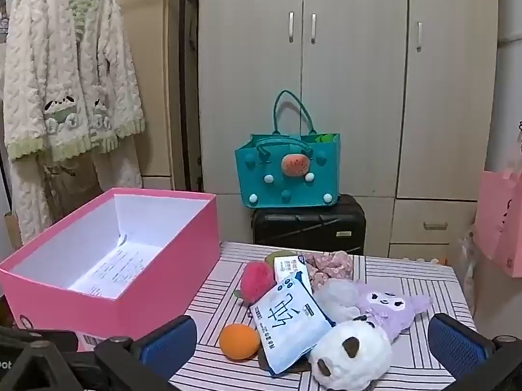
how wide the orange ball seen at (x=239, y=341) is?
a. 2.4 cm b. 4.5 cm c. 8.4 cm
b.
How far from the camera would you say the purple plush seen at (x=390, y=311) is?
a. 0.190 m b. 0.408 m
b.
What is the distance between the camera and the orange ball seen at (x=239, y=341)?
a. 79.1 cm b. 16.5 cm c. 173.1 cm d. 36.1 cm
d.
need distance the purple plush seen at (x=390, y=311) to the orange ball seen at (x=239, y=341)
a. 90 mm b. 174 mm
b.
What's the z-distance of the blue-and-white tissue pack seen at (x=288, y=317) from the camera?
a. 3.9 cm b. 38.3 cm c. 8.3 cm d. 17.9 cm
b.
